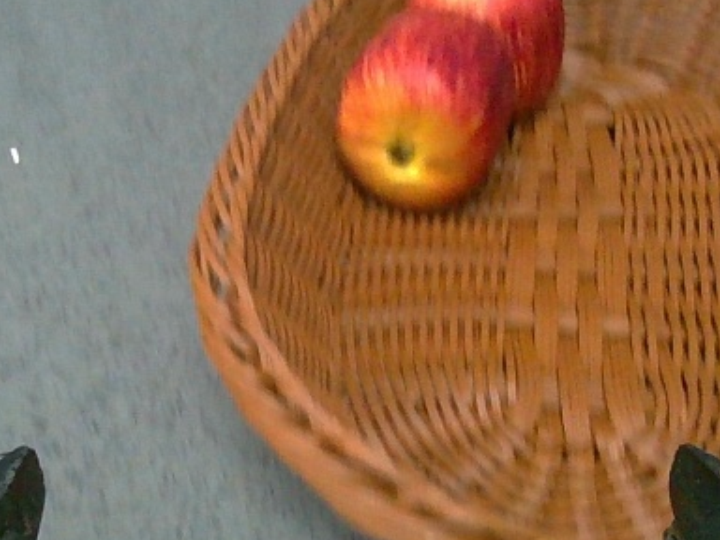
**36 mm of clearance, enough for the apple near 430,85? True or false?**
False.

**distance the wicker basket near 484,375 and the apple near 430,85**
Estimated: 99 mm.

